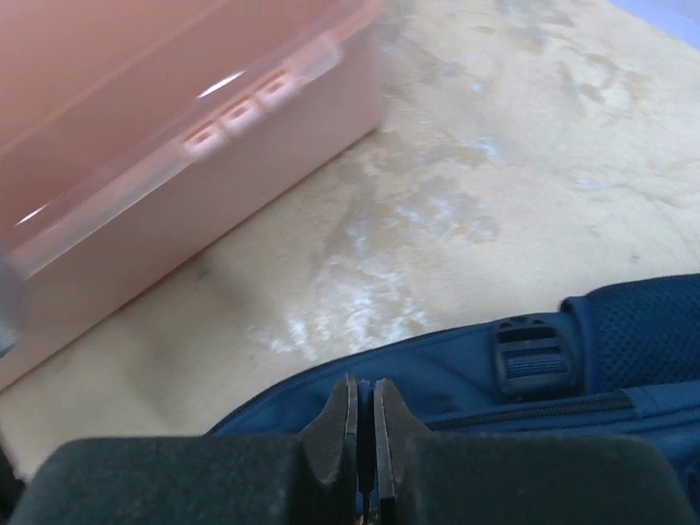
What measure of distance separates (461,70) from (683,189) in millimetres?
162

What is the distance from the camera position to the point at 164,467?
33 millimetres

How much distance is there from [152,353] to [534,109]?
0.981 ft

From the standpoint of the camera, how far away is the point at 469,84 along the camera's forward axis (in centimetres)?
32.6

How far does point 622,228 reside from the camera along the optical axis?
0.272 meters

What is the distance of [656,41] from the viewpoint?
30.3cm

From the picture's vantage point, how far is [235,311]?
0.313 meters

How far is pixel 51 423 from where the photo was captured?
0.318 meters

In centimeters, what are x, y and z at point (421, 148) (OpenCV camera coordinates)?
(4.9, -7.7, 31.9)

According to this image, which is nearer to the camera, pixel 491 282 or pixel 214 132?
pixel 214 132

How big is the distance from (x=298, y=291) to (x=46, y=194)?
0.480 ft

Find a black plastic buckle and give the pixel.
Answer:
(533,354)

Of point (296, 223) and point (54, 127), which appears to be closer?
point (54, 127)

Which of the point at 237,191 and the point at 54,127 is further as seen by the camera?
the point at 237,191

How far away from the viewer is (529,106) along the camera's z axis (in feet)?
1.017

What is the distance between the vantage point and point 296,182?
0.323 meters

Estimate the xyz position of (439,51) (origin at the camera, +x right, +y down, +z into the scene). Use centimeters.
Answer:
(6.5, -15.2, 33.9)

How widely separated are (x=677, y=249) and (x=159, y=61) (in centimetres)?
28.2
